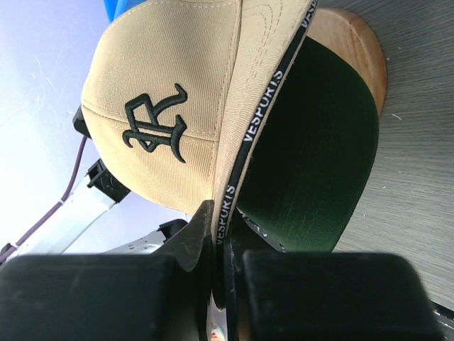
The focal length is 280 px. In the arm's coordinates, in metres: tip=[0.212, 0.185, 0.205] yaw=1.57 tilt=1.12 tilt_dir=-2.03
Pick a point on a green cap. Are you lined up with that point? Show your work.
Green cap: pixel (312, 149)
Going straight down, the gripper lands at: (257, 195)
Offset right in the image ≈ 0.011 m
Offset up in the image ≈ 0.027 m
Image right, in the arm's axes = (cos(yaw), sin(yaw)) = (cos(1.57), sin(1.57)) = (0.001, 1.000)
Image up, in the arm's axes = (-sin(yaw), cos(yaw)) = (-1.000, 0.001)
Move = offset right * image right + offset up * image up = 0.011 * (0.001, 1.000) + 0.027 * (-1.000, 0.001) = (-0.027, 0.011) m
Goal = tip + move = (0.212, 0.185) + (-0.027, 0.011) = (0.185, 0.196) m
Distance to move = sqrt((-0.027)^2 + 0.011^2) = 0.029 m
Lined up (within 0.02 m)? 0.029 >= 0.02, so no
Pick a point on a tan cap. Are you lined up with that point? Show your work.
Tan cap: pixel (170, 92)
Going straight down, the gripper lands at: (257, 195)
Offset right in the image ≈ -0.035 m
Offset up in the image ≈ 0.055 m
Image right, in the arm's axes = (cos(yaw), sin(yaw)) = (cos(1.57), sin(1.57)) = (0.001, 1.000)
Image up, in the arm's axes = (-sin(yaw), cos(yaw)) = (-1.000, 0.001)
Move = offset right * image right + offset up * image up = -0.035 * (0.001, 1.000) + 0.055 * (-1.000, 0.001) = (-0.055, -0.035) m
Goal = tip + move = (0.212, 0.185) + (-0.055, -0.035) = (0.157, 0.150) m
Distance to move = sqrt((-0.055)^2 + (-0.035)^2) = 0.065 m
Lined up (within 0.02 m)? 0.065 >= 0.02, so no
